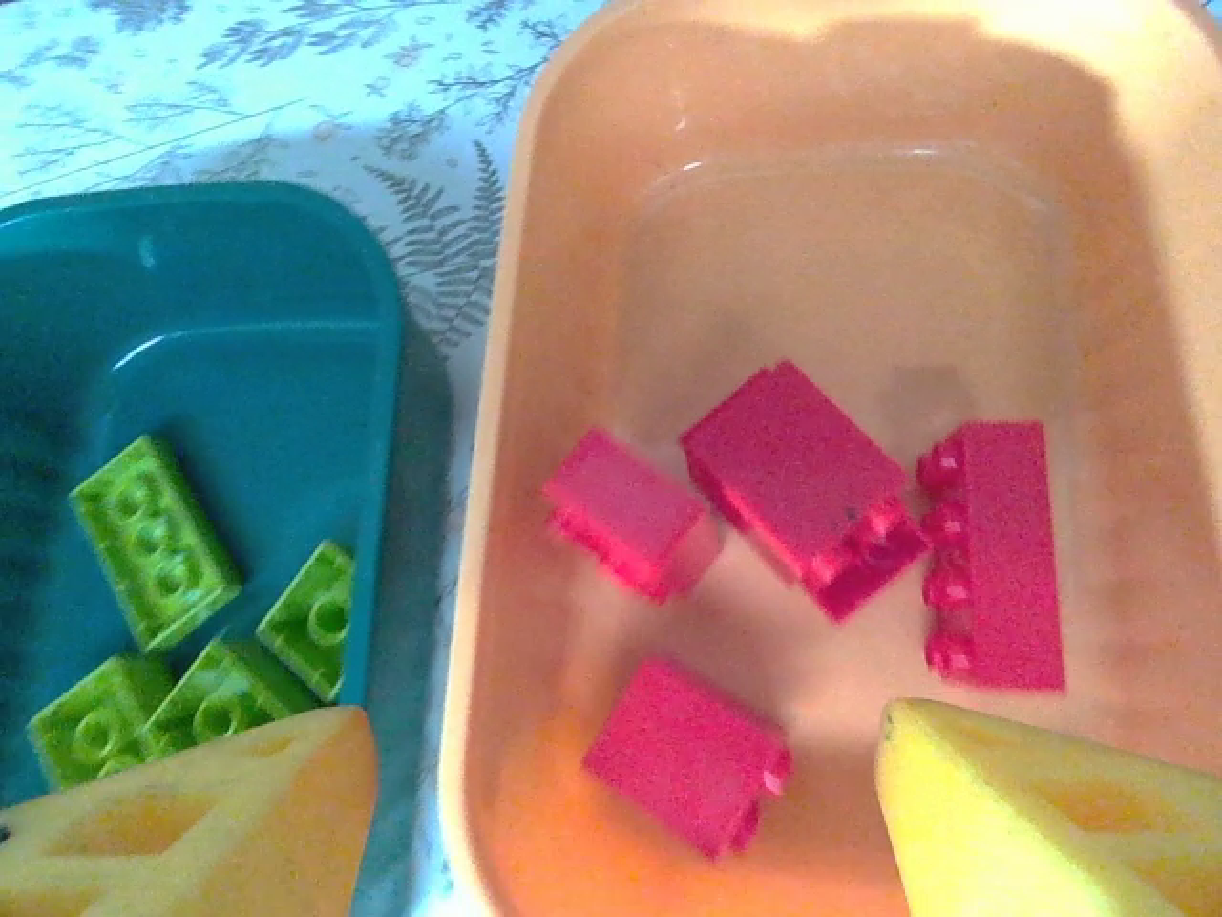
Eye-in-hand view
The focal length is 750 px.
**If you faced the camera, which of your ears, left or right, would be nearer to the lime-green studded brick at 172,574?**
right

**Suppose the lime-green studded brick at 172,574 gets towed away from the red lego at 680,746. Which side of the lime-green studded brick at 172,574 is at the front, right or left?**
left

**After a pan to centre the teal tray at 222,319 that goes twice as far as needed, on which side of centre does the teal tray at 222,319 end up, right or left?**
right

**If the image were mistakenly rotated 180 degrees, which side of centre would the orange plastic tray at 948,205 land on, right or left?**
left

